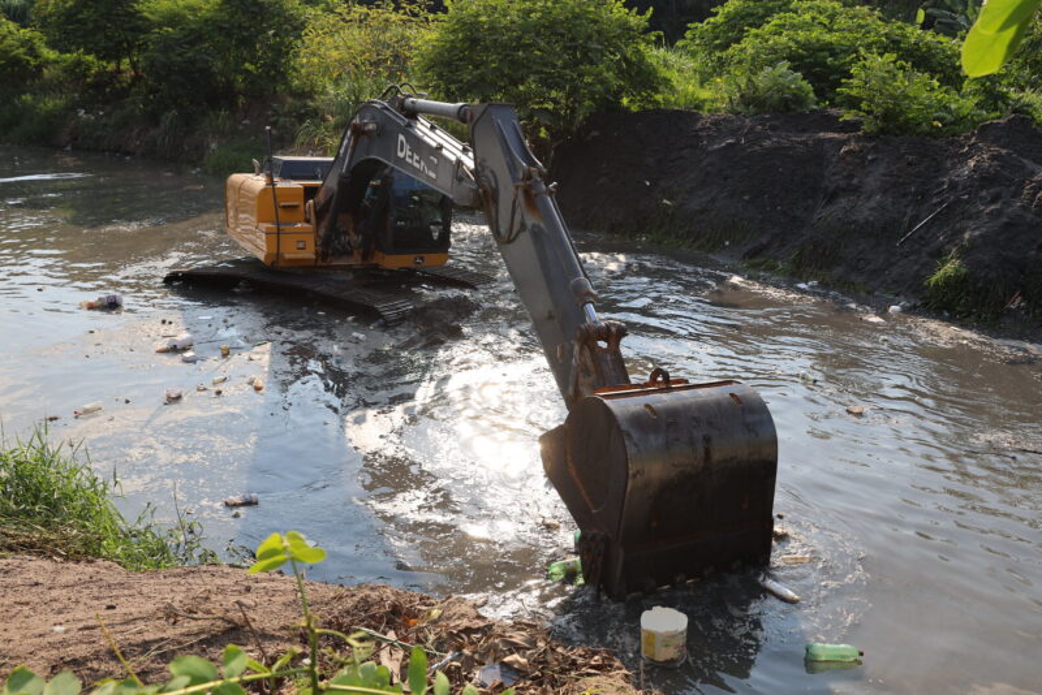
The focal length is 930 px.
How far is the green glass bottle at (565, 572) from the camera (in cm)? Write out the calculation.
Opposite edges: (547, 571), (582, 571)
Real span ≈ 19.6 cm
Span in pixels = 582 - 547 = 35 px
Distance from the camera = focal length · real span / span in pixels = 930 · 19.6 / 35 = 520.8 cm
